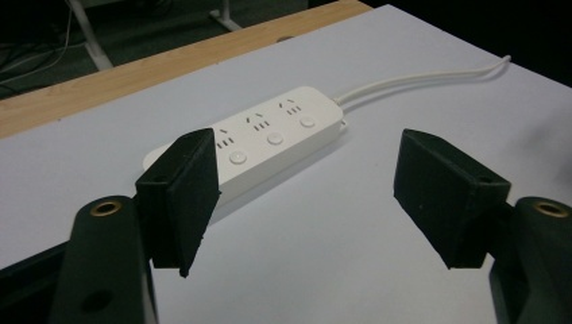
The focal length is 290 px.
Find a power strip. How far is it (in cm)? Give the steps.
Location: (273, 134)
Opposite edges: (251, 108), (285, 168)
Size in pixels = √((285 − 251)² + (168 − 108)²) = 69 px
True size ≈ 7.2 cm
Distance = focal length × true size ÷ size in pixels = 290 × 7.2 ÷ 69 = 30.3 cm
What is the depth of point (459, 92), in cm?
41.2
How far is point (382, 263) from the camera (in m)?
0.244
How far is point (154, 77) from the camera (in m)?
0.411
